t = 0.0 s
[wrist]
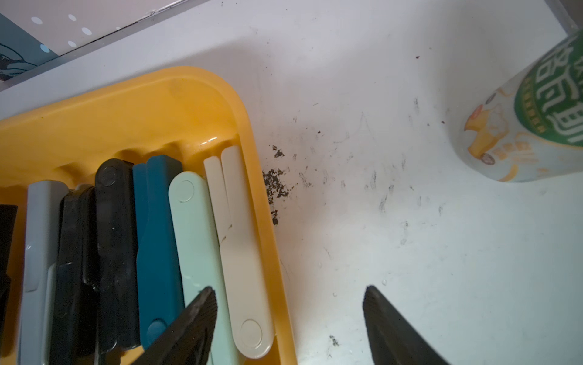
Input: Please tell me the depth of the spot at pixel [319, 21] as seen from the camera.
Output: Somewhere near 20.8 centimeters.
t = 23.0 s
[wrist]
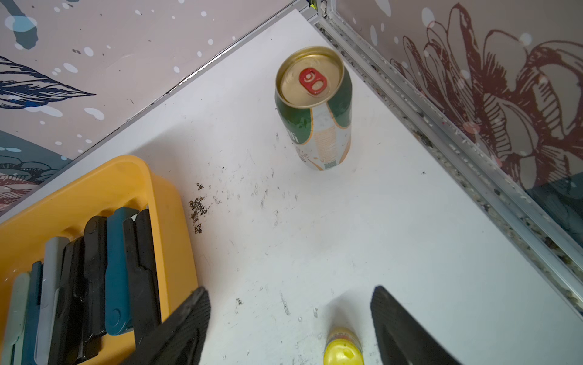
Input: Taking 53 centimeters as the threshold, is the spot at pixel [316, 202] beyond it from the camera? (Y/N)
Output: N
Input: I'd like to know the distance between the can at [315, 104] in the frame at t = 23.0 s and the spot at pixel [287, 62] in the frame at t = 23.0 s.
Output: The distance is about 4.7 centimeters.
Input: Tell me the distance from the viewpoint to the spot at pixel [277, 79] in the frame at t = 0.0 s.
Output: Its depth is about 20.4 centimeters.
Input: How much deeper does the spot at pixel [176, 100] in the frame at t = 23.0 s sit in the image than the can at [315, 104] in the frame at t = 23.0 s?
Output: Estimated 21.0 centimeters.
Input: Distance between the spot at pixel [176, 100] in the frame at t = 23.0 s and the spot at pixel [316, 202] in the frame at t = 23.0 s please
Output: Looks like 29.9 centimeters.
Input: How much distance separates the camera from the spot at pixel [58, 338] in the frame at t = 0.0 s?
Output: I'd estimate 14.8 centimeters.
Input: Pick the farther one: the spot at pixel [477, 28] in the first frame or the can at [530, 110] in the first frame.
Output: It's the spot at pixel [477, 28] in the first frame.
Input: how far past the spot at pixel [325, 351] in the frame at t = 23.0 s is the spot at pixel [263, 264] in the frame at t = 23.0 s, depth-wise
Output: Looks like 6.6 centimeters.
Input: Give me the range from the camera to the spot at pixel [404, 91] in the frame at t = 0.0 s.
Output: I'd estimate 18.6 centimeters.
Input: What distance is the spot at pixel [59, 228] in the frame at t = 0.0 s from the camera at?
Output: The camera is 16.9 centimeters from the spot at pixel [59, 228] in the frame at t = 0.0 s.
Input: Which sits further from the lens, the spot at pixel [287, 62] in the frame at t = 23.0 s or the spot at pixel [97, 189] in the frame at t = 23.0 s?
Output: The spot at pixel [97, 189] in the frame at t = 23.0 s is the farther one.
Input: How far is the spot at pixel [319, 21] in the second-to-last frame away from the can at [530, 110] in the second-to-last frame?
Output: Around 18.2 centimeters.
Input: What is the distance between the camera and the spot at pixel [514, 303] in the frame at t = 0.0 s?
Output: 15.0 centimeters or so.
